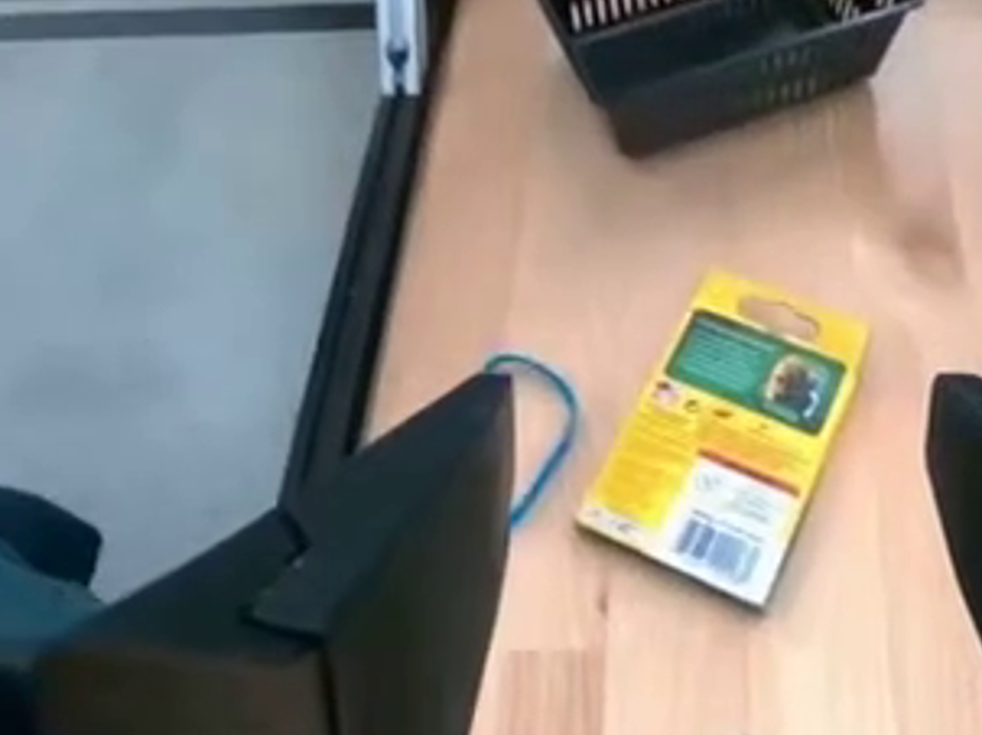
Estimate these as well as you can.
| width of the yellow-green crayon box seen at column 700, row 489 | 6.9 centimetres. |
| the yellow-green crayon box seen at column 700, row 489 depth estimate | 37.1 centimetres. |
